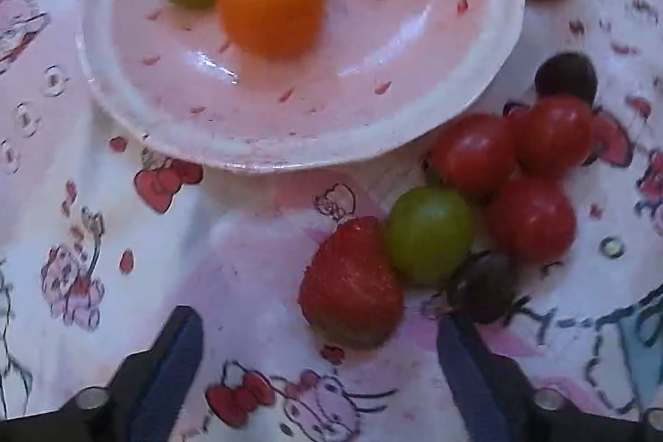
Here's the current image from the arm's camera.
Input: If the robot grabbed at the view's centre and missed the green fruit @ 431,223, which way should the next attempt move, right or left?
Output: Right
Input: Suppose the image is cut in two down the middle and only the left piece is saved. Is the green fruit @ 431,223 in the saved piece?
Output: No
